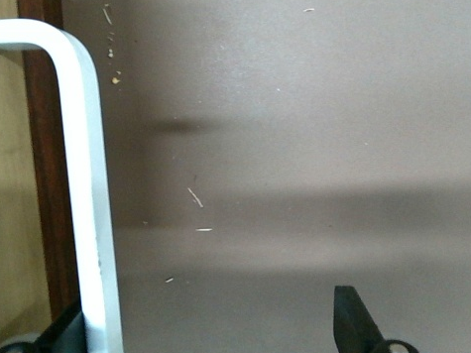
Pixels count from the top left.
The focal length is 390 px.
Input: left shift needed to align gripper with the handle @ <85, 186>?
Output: Yes.
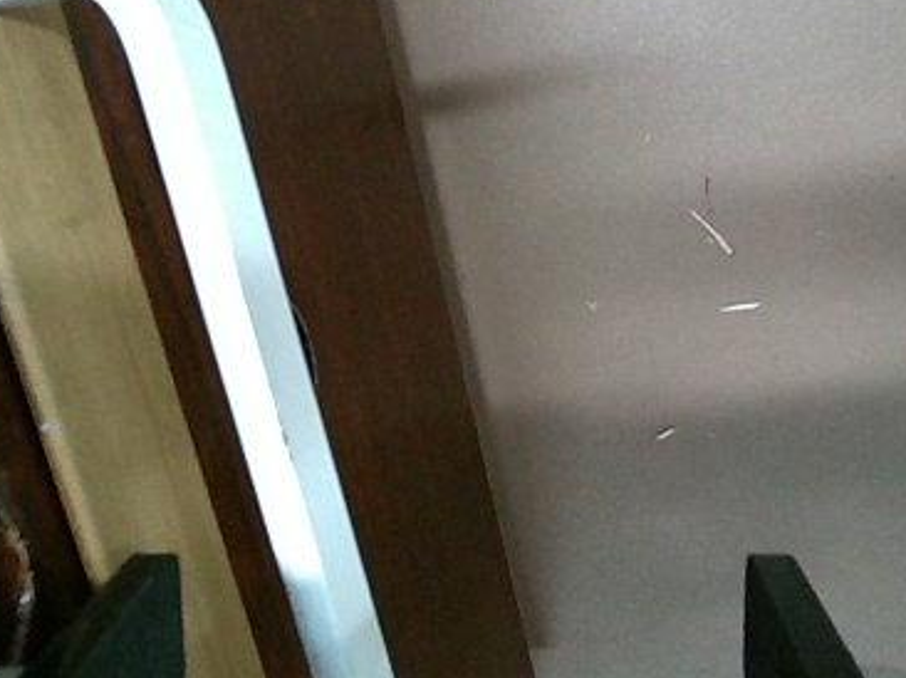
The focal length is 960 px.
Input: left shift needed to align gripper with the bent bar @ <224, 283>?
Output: Yes.
